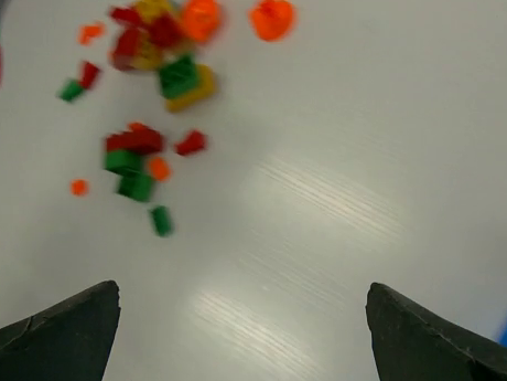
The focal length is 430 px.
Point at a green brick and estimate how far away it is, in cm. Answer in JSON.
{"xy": [161, 218], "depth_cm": 48.1}
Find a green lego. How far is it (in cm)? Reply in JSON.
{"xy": [178, 75], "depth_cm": 46.2}
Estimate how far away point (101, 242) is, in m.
0.522
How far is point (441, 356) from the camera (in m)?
0.089
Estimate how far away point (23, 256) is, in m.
0.578
